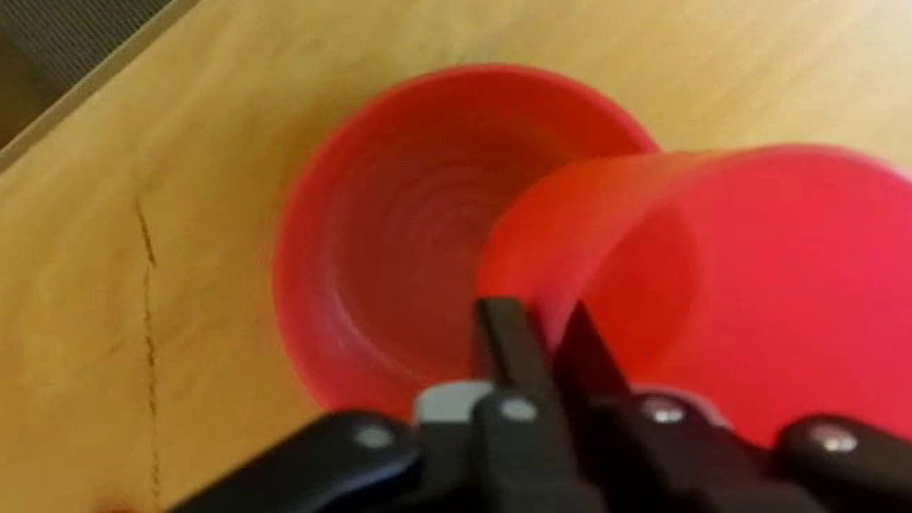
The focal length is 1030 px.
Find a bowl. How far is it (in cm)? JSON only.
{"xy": [378, 234], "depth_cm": 32.6}
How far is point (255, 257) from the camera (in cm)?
33.5
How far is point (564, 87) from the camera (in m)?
0.27
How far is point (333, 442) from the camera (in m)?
0.12
